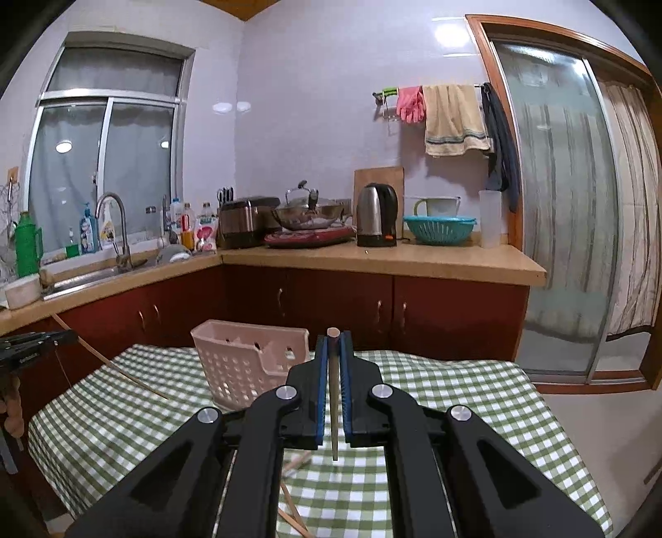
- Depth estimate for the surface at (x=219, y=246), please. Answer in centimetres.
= 126.5
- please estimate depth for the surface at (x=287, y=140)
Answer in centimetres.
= 137.4
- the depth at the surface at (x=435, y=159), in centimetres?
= 101.0
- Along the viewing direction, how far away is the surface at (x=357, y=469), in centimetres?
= 26.0
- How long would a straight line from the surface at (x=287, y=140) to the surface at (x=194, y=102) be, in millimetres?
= 758
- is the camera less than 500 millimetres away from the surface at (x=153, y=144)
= no
